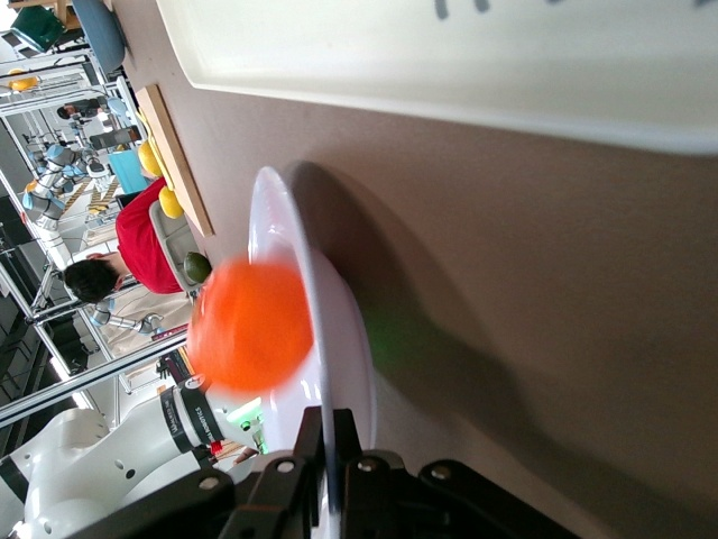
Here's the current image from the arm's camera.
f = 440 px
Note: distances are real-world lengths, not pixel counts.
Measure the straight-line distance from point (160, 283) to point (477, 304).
2015 millimeters.
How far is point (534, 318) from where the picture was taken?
111 millimeters.
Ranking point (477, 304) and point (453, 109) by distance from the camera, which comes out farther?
Point (477, 304).
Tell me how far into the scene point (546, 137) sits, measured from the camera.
86 millimeters.
